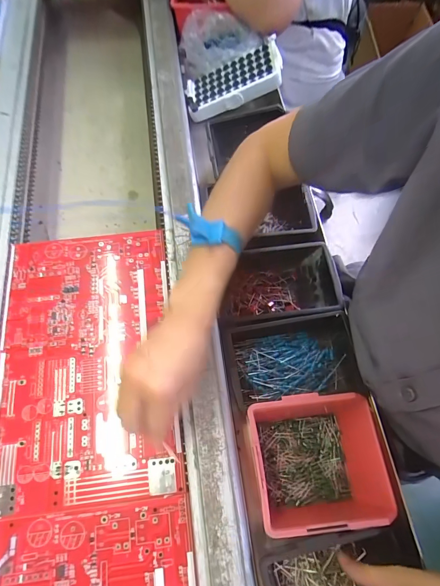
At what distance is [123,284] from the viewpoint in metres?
0.404

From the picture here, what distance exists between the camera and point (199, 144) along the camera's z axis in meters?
0.642

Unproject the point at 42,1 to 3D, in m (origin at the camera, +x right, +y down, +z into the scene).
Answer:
(-0.374, -0.600, 0.747)

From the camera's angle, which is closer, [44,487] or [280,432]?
[44,487]

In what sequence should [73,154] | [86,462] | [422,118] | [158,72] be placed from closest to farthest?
1. [422,118]
2. [86,462]
3. [158,72]
4. [73,154]

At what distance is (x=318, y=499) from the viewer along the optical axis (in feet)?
1.079

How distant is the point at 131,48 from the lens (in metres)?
0.879

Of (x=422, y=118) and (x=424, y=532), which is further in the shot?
(x=424, y=532)

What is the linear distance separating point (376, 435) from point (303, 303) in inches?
7.02

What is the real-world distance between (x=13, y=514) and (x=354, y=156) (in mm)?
441

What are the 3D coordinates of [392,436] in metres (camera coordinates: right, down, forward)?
(0.206, 0.174, 0.378)

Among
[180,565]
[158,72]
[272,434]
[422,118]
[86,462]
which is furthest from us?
[158,72]

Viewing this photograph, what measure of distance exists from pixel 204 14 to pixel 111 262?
0.522 metres

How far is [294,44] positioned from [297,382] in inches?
29.50

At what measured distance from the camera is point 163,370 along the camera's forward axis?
261 mm

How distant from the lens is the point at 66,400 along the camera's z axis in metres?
0.337

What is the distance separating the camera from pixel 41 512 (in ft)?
0.936

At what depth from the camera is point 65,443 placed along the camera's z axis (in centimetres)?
31.6

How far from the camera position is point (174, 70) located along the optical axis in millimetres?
590

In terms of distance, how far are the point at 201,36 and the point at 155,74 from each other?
0.156 m

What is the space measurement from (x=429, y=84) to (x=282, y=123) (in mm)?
141

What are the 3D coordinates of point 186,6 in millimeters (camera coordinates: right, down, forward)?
(-65, -532, 681)

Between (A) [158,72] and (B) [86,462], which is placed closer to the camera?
(B) [86,462]
